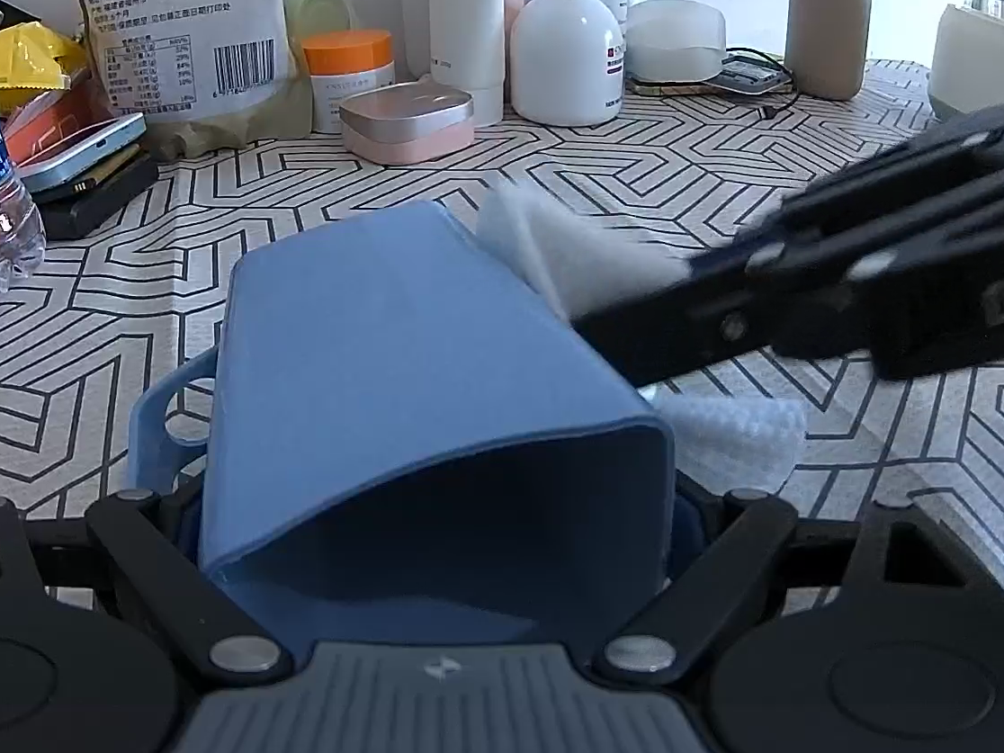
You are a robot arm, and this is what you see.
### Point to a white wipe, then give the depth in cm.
x=558, y=261, 13.5 centimeters

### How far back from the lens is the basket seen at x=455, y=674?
I can't tell, because I don't see any basket.

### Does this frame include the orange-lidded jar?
yes

